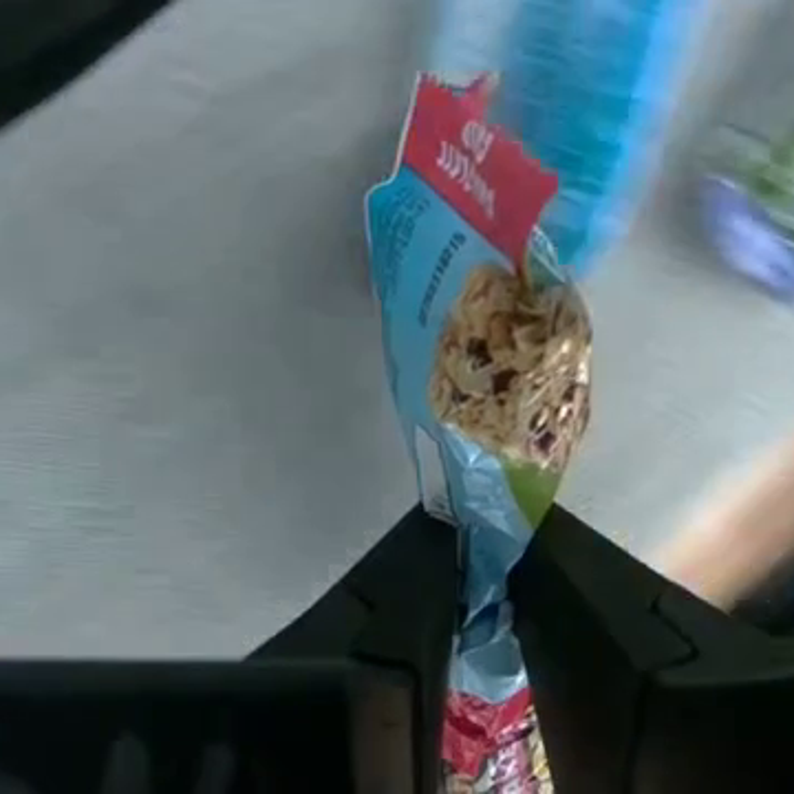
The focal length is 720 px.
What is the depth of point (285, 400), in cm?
11.4
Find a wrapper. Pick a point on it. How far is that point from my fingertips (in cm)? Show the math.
Where the fingertips would meet: at (488, 529), depth ≈ 11.0 cm
Wrapper: at (488, 334), depth ≈ 8.3 cm
Ahead = object depth - fingertip depth = 8.3 - 11.0 = -2.7 cm
Right of the fingertips ≈ -0.2 cm
Down from the fingertips ≈ -2.7 cm
Straight-line distance = √(ahead² + right² + down²) = √((-2.7)² + (-0.2)² + (-2.7)²) = 3.8 cm
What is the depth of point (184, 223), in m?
0.097
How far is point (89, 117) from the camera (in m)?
0.087
